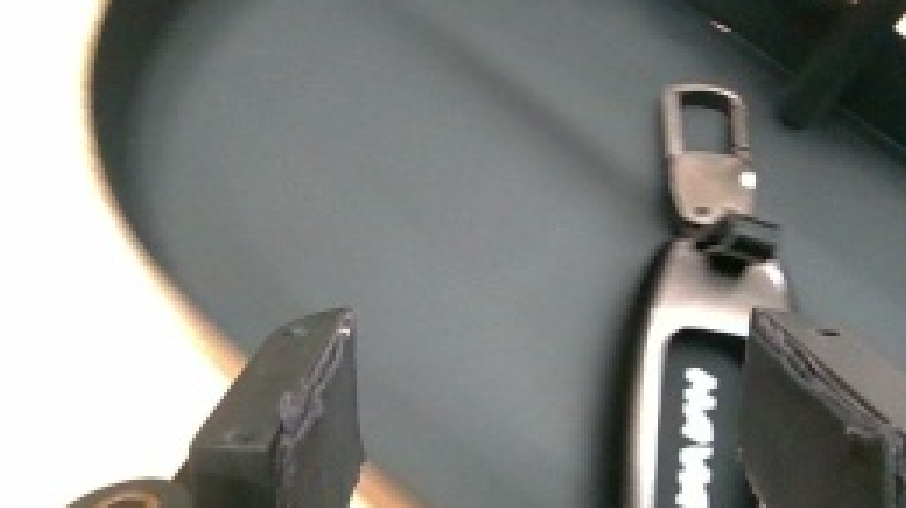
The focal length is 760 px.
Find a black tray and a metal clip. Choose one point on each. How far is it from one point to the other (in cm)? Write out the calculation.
Black tray: pixel (386, 68), depth ≈ 20.3 cm
Metal clip: pixel (711, 176), depth ≈ 19.3 cm
Offset in the image plane ≈ 9.0 cm
Depth offset = 20.3 - 19.3 = 1.0 cm
Straight-line distance = √(offset in the image plane² + depth offset²) = √(9.0² + 1.0²) = 9.1 cm
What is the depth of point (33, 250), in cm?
18.3
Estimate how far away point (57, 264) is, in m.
0.182
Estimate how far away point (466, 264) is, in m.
0.188
